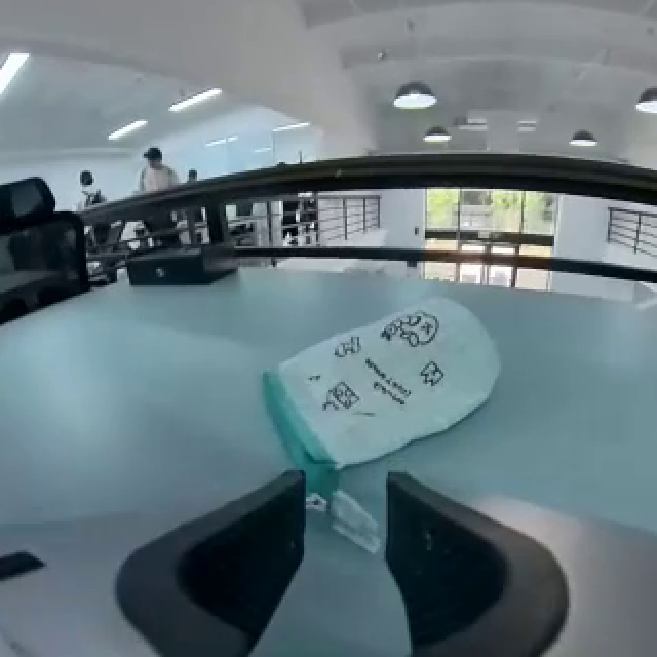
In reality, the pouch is 106mm wide.
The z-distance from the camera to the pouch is 246mm.
